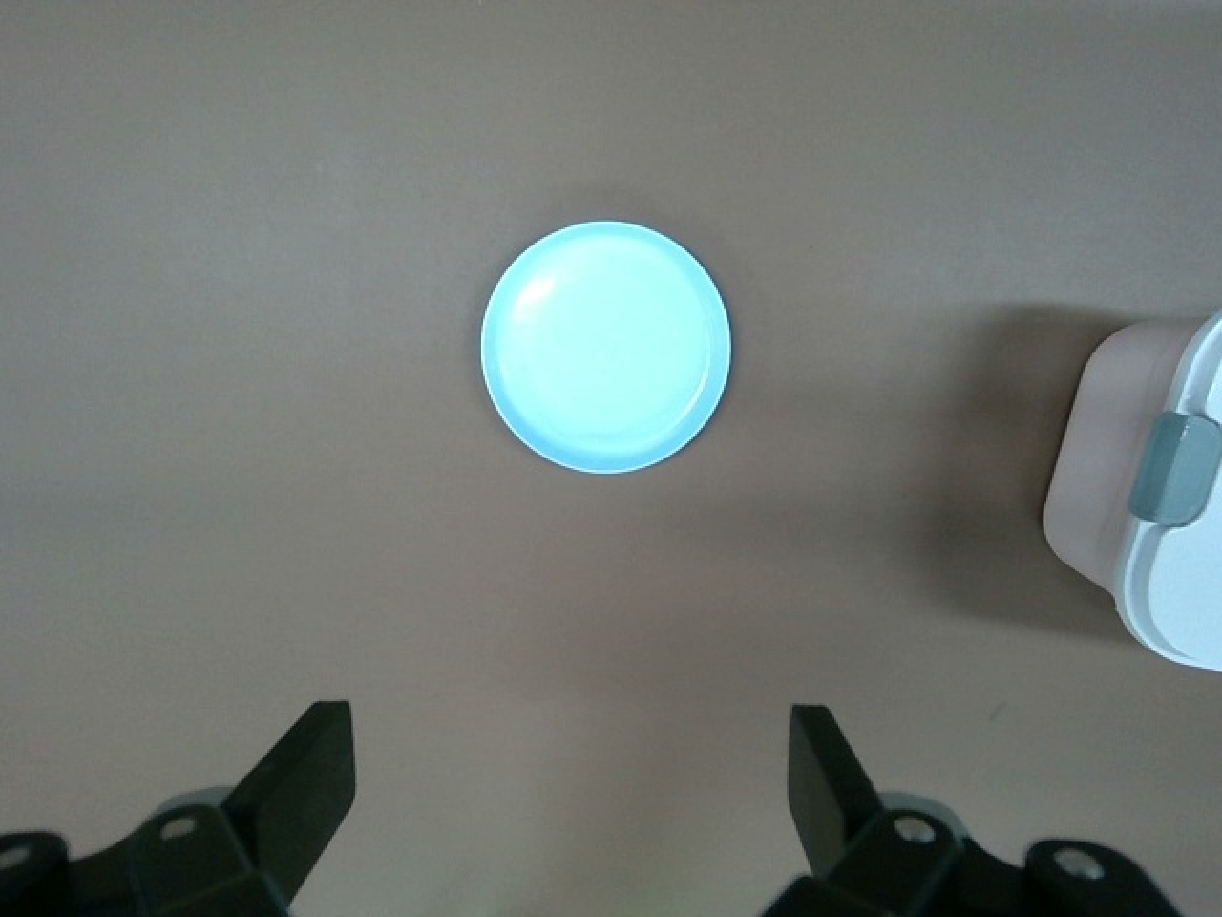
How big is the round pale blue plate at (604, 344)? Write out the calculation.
True size ≈ 18.5 cm
Edges: (606, 222), (606, 472)
Size in pixels = 472 − 222 = 250 px
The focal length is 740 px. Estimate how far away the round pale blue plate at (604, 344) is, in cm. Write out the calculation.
Depth = focal length × true size / size in pixels = 740 × 18.5 / 250 = 54.8 cm
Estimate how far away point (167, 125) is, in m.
0.537
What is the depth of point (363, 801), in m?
0.642
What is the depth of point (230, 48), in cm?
52.7
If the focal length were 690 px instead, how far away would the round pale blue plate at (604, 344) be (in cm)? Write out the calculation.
Depth = focal length × true size / size in pixels = 690 × 18.5 / 250 = 51.1 cm
